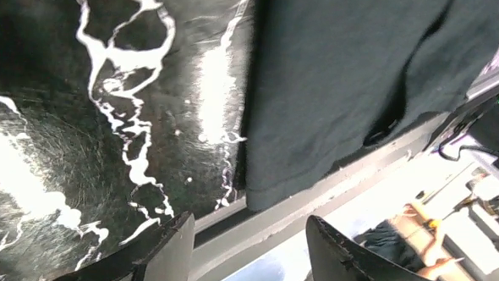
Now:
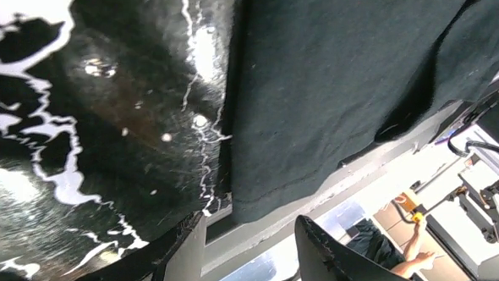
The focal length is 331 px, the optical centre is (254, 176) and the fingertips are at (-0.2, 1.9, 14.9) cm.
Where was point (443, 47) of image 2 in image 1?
[411, 69]
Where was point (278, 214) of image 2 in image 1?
[284, 209]
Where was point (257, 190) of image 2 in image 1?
[265, 181]
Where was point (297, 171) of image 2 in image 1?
[297, 167]
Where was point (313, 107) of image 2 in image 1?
[306, 116]
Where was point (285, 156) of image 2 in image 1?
[286, 154]
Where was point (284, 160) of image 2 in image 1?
[286, 157]
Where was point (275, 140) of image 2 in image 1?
[278, 141]
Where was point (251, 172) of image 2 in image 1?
[261, 165]
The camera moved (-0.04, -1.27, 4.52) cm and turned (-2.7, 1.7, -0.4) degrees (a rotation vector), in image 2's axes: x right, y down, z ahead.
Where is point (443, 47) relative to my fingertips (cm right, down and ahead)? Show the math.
In image 1: (411, 69)
Lens distortion: small
Without the rotation = (411, 69) rotated by (2.7, -1.7, 0.4) degrees = (402, 54)
Disparity in x = 402 - 443 = -41 px
Pixels from centre = 402 - 254 = 148 px
Depth = (focal length * move right - pixels from centre * move ahead) / disparity = (331 * (-0.04) - 148 * 4.52) / (-41) = (-13.24 - 668.96) / (-41) = -682.2 / (-41) = 16.6 cm
Right of the camera ≈ 9.6 cm
Down from the camera ≈ -6.6 cm
Offset = (right, down, depth) - fingertips = (9.6, -6.6, 16.6) - (-0.2, 1.9, 14.9) = (9.8, -8.5, 1.7) cm
Between the fingers? no
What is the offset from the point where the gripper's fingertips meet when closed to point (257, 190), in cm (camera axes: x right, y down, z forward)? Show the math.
In image 1: (265, 181)
Lens distortion: small
Without the rotation = (265, 181) rotated by (2.7, -1.7, 0.4) degrees = (255, 165)
Disparity in y = 165 - 190 = -25 px
Pixels from centre = 165 - 176 = -11 px
Depth = (focal length * move down - pixels from centre * move ahead) / disparity = (331 * (-1.27) - (-11) * 4.52) / (-25) = (-420.37 - (-49.72)) / (-25) = -370.65 / (-25) = 14.8 cm
Right of the camera = (x - centre x) * depth / focal length = (257 - 254) * 14.8 / 331 = 0.1 cm
Down from the camera = (y - centre y) * depth / focal length = (190 - 176) * 14.8 / 331 = 0.6 cm
Offset = (right, down, depth) - fingertips = (0.1, 0.6, 14.8) - (-0.2, 1.9, 14.9) = (0.3, -1.3, -0.1) cm
Between the fingers? maybe
